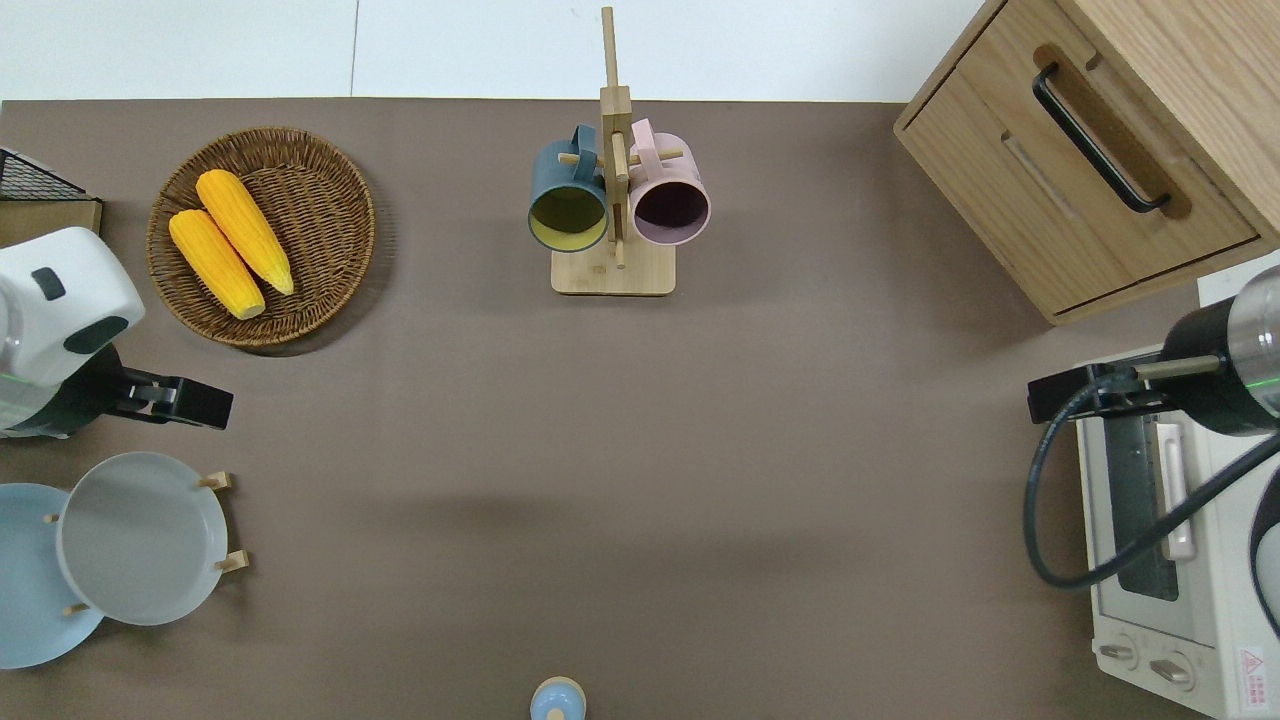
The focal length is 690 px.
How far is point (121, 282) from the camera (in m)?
0.402
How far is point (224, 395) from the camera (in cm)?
51.9
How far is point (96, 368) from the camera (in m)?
0.438
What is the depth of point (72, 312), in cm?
38.5
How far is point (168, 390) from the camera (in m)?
0.473
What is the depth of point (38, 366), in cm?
38.0
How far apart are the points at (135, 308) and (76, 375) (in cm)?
6.5
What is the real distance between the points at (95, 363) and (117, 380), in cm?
2.2
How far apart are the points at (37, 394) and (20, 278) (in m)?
0.066
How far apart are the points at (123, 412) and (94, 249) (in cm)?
13.7
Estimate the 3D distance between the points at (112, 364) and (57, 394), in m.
0.042
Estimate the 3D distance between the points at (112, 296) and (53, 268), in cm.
3.4
